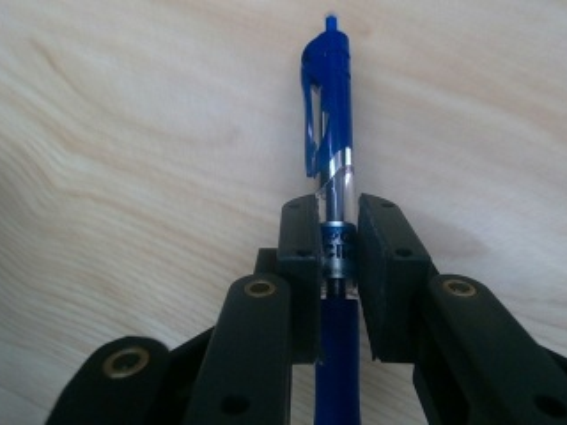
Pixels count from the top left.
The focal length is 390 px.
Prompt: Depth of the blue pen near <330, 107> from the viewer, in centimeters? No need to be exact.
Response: 10 cm

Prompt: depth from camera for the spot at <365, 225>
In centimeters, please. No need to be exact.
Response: 9 cm

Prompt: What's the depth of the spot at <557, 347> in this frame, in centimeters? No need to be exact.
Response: 11 cm

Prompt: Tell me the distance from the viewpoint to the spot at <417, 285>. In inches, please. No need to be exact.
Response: 3 in

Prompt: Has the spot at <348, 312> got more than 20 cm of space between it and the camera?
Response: No

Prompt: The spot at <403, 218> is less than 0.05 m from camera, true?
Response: No

